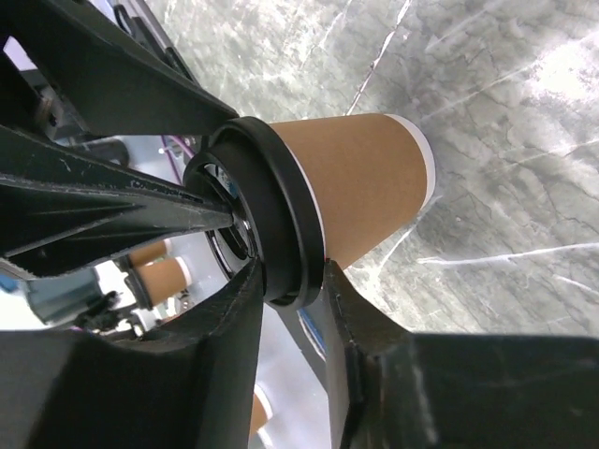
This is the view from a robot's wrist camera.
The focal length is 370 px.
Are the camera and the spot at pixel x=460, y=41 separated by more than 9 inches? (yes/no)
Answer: no
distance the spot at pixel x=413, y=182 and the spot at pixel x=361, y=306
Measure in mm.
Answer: 100
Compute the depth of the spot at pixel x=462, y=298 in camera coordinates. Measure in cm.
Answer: 20.9
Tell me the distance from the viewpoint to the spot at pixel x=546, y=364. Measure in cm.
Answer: 3.2
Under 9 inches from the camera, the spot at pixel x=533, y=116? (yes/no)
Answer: yes
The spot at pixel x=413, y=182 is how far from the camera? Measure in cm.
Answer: 17.8
